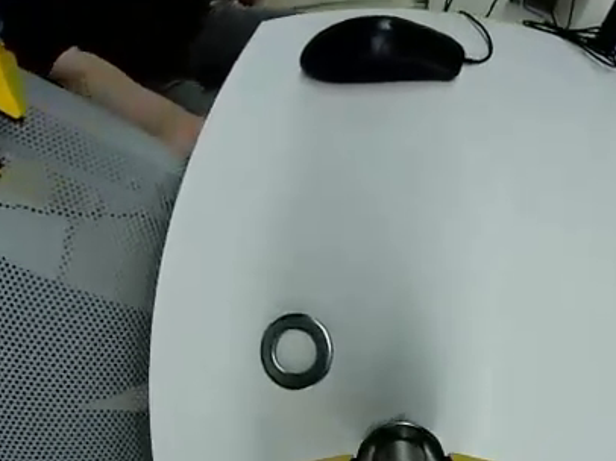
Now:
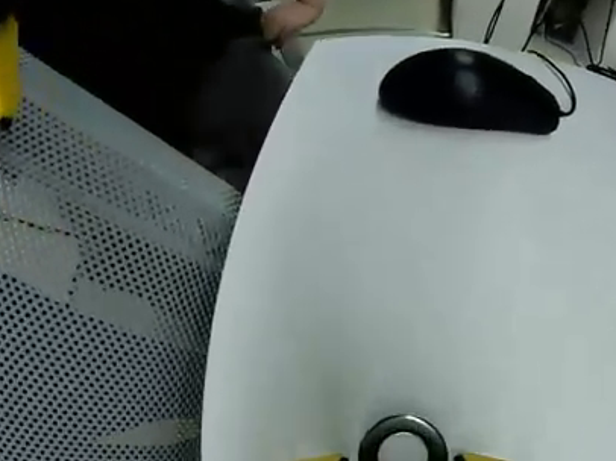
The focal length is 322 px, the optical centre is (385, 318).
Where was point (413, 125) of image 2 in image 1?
[330, 85]
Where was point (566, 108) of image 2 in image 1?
[478, 56]
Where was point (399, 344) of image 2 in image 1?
[301, 260]
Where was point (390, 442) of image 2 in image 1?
[293, 341]
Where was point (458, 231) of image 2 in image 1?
[357, 166]
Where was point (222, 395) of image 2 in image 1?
[168, 315]
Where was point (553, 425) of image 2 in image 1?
[445, 330]
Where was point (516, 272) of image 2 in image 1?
[408, 195]
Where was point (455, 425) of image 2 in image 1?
[348, 326]
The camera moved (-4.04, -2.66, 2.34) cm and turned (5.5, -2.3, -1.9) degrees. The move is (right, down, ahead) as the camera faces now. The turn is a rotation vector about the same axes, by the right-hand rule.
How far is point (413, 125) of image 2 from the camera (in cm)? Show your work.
Match in image 1: (330, 85)
Lens distortion: too large to triangulate
Estimated depth ≈ 16.3 cm
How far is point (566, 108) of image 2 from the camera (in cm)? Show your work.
Match in image 1: (478, 56)
Lens distortion: too large to triangulate
Estimated depth ≈ 16.6 cm
